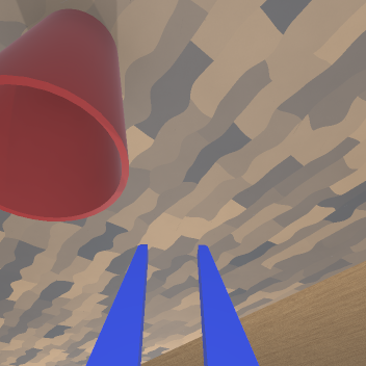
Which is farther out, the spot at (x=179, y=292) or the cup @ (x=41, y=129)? the spot at (x=179, y=292)
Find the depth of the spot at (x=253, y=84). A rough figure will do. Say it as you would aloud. twenty-two centimetres
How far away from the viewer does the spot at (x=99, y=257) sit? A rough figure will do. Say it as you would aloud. thirty-six centimetres
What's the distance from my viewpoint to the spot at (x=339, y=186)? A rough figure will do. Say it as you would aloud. thirty-one centimetres
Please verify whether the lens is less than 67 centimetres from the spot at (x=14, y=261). yes
